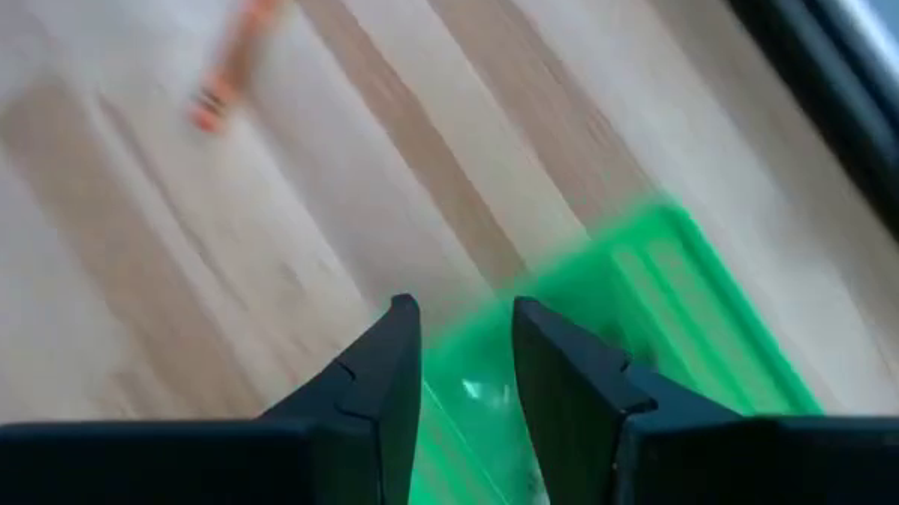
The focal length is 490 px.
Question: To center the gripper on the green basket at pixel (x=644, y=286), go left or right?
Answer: The green basket at pixel (x=644, y=286)? right.

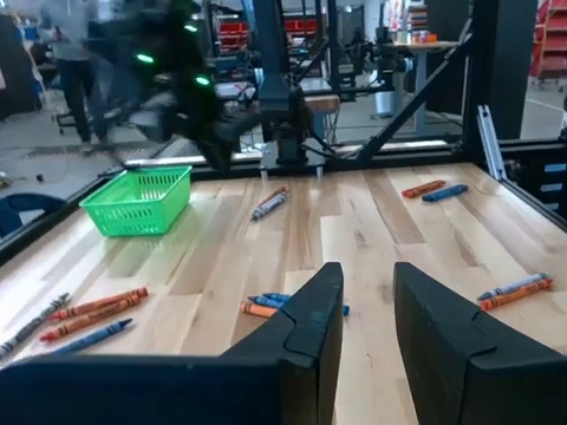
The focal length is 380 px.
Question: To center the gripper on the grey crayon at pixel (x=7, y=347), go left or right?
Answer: The grey crayon at pixel (x=7, y=347)? left.

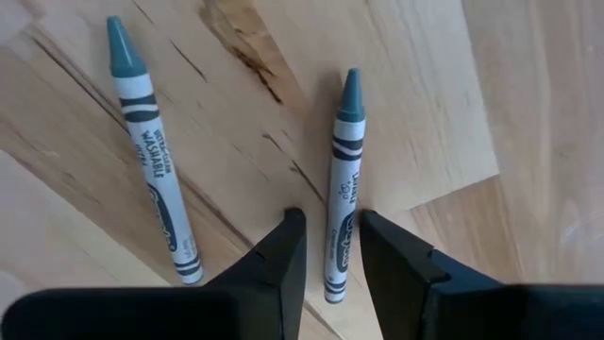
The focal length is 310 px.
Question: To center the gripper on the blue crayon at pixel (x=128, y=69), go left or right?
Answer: The blue crayon at pixel (x=128, y=69)? left.

